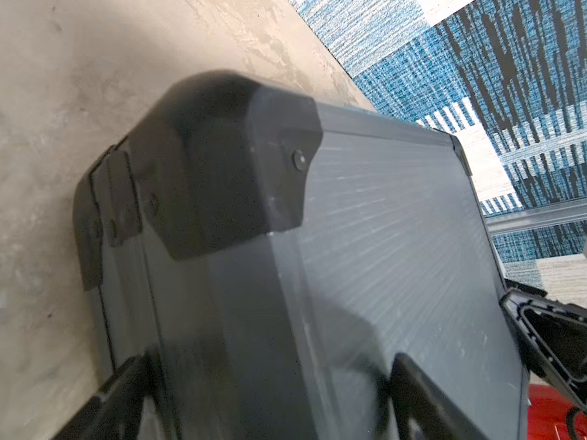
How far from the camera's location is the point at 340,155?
100 millimetres

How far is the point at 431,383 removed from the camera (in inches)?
3.41

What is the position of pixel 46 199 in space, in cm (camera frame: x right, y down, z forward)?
(-9.8, -0.8, 11.5)

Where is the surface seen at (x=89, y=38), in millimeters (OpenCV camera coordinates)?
(-102, -85, 140)

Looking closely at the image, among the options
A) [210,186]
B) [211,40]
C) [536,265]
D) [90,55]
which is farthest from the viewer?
[536,265]

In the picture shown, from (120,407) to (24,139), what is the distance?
0.106 m

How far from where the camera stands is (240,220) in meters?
0.063

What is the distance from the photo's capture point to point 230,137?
0.062m

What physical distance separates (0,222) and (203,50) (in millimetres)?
161

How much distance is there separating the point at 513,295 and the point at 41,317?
31.2 centimetres

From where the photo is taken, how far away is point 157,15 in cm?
17.8

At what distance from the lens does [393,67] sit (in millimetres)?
441

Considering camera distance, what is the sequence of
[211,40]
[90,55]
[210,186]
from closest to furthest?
[210,186] < [90,55] < [211,40]

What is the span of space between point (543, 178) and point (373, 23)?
1.565ft

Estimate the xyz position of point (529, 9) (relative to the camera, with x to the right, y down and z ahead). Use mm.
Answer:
(273, -230, 365)

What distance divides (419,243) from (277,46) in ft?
0.762

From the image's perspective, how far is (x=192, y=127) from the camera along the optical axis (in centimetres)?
6.2

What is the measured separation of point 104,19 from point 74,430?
17.1cm

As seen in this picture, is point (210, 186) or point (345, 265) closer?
point (210, 186)

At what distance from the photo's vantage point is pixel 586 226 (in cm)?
71.2

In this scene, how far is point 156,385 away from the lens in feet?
0.276

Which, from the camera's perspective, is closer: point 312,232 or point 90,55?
point 312,232

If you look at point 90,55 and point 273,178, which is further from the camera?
point 90,55
